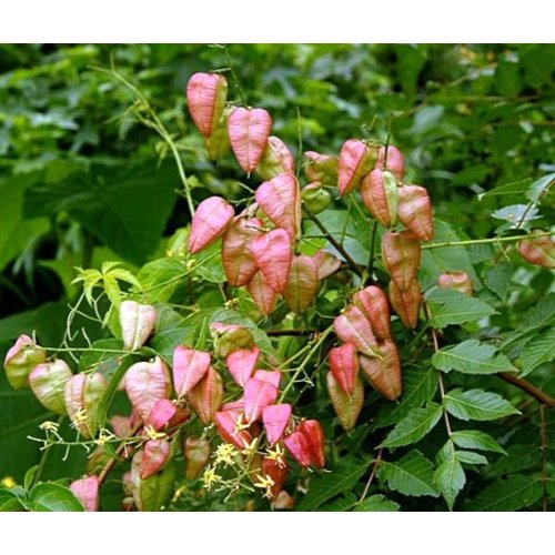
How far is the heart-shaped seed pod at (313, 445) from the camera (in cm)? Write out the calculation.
Edge pixels: (304, 419), (324, 467)
Real span ≈ 3.5 cm
Span in the image = √((324 − 304)² + (467 − 419)²) = 52 px
Focal length ≈ 1450 px
Depth = focal length × real span / span in the image = 1450 × 3.5 / 52 = 97.6 cm
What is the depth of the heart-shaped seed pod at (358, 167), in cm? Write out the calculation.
Edge pixels: (362, 139), (343, 195)
Real span ≈ 4.1 cm
Span in the image = √((362 − 343)² + (195 − 139)²) = 59 px
Depth = focal length × real span / span in the image = 1450 × 4.1 / 59 = 100.8 cm
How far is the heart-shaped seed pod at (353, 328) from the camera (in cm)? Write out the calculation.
Edge pixels: (338, 316), (378, 356)
Real span ≈ 4.0 cm
Span in the image = √((378 − 338)² + (356 − 316)²) = 57 px
Depth = focal length × real span / span in the image = 1450 × 4.0 / 57 = 101.8 cm
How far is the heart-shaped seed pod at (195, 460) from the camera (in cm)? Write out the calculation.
Edge pixels: (193, 437), (193, 479)
Real span ≈ 2.9 cm
Span in the image = 479 − 437 = 42 px
Depth = focal length × real span / span in the image = 1450 × 2.9 / 42 = 100.1 cm
